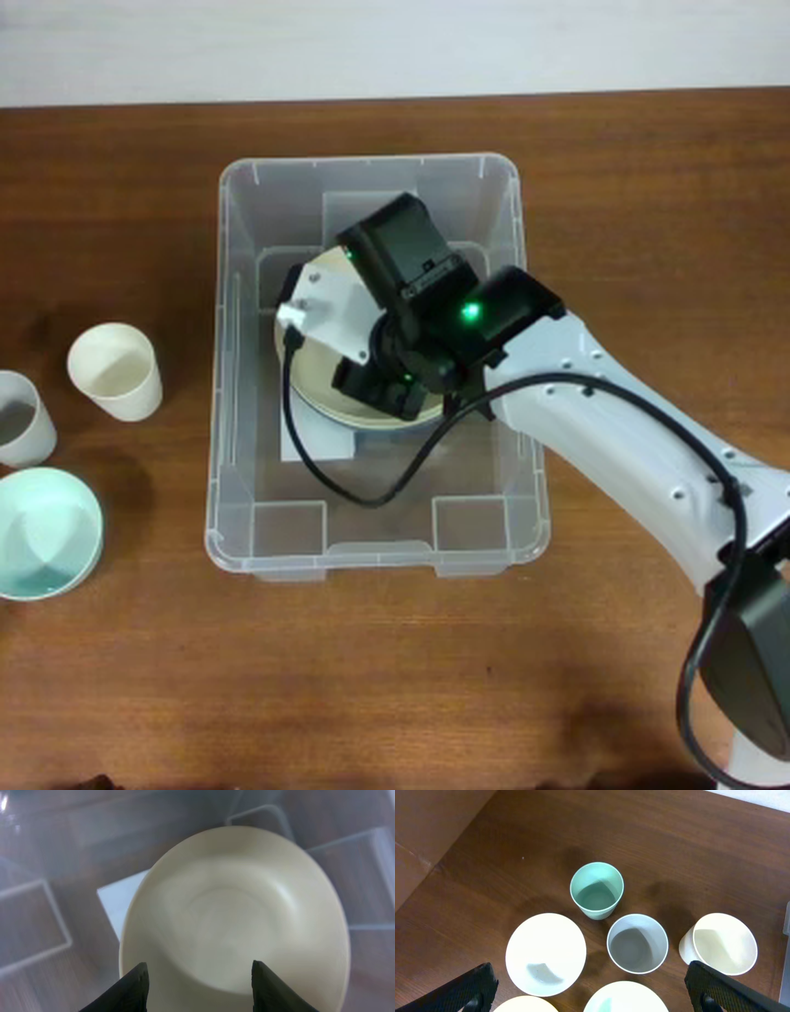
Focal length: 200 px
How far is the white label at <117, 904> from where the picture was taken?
Around 8.5 in.
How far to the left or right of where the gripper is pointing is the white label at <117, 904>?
Left by 3.4 in.
